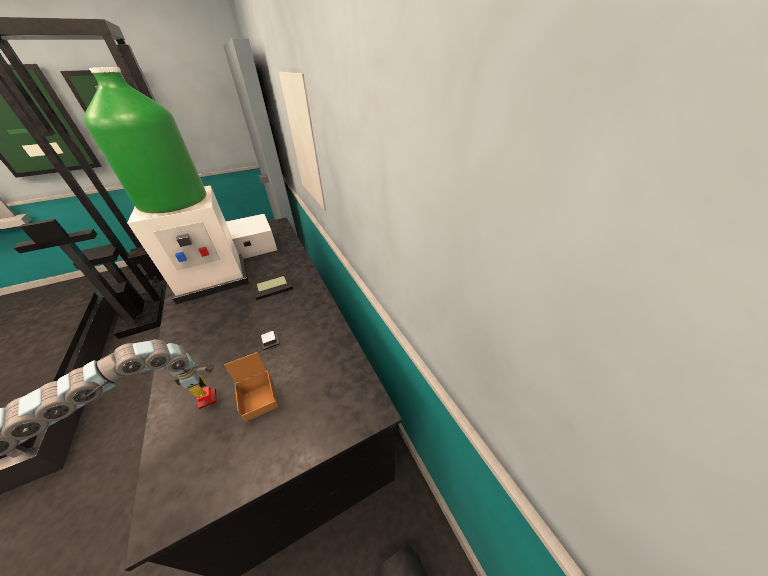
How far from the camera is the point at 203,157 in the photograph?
11.340 ft

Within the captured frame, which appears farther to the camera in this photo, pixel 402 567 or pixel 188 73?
pixel 188 73

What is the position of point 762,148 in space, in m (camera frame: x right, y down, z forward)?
(0.397, -0.146, 0.291)

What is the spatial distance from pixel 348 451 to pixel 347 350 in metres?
0.478

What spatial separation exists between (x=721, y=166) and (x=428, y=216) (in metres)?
0.620

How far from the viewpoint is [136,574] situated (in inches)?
57.06

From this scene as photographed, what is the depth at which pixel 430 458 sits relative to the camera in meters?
1.587

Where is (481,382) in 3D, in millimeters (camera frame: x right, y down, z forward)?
(318, 308, 904)

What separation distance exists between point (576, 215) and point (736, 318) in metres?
0.236

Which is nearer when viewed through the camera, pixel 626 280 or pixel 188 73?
pixel 626 280

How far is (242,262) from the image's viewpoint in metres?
2.022

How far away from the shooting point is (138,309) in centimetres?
271.8

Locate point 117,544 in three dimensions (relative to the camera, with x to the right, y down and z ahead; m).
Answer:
(-1.484, 1.428, 1.542)

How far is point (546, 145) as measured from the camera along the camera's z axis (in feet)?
1.596

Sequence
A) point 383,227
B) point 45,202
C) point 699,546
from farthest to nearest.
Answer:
point 45,202 > point 383,227 > point 699,546

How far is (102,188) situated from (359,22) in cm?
313.0

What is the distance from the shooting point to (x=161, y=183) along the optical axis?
4.658 feet

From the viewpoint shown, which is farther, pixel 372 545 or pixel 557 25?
pixel 372 545

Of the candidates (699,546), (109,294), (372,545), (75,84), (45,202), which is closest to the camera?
(699,546)

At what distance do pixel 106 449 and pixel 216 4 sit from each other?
4.108 metres

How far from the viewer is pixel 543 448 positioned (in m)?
0.736

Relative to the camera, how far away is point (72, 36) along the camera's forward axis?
1.906 metres

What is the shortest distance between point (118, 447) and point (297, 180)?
2503 millimetres
